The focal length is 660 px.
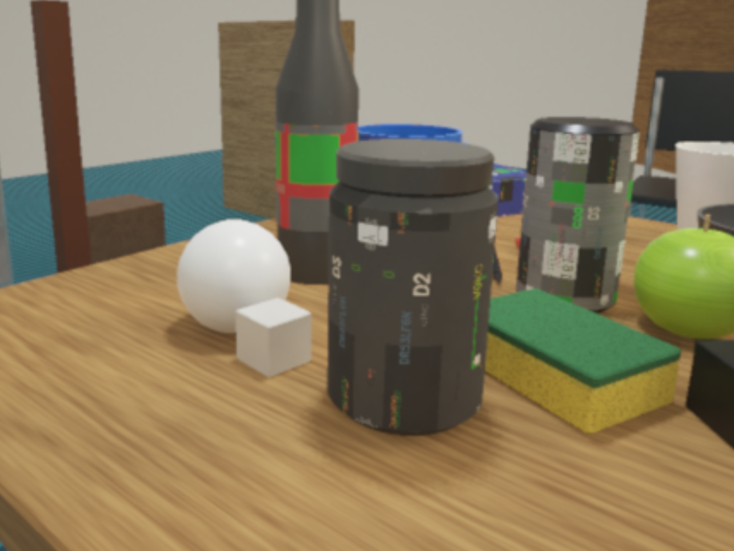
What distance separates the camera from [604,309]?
44.0cm

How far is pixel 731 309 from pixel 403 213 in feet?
0.74

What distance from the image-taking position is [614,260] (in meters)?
0.43

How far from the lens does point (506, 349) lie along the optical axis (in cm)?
34.0

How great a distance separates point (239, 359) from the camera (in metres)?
0.36

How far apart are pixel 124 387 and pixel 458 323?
0.17 meters

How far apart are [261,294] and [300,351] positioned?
3.9cm

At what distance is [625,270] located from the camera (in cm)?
53.0

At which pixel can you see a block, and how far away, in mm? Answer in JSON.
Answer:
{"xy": [273, 337], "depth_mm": 338}

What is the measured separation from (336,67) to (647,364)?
26.4cm

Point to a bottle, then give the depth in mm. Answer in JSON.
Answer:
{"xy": [312, 115], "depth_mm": 436}

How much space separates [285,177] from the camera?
1.503 feet

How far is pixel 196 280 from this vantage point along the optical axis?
360mm

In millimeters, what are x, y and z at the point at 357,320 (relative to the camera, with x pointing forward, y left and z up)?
(284, 4, -19)

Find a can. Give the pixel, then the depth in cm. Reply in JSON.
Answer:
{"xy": [577, 208], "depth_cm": 41.3}

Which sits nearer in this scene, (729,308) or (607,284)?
(729,308)

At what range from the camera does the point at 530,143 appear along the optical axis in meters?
0.43

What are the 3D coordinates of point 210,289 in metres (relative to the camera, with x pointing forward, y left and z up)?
(0.358, 0.086, -0.008)
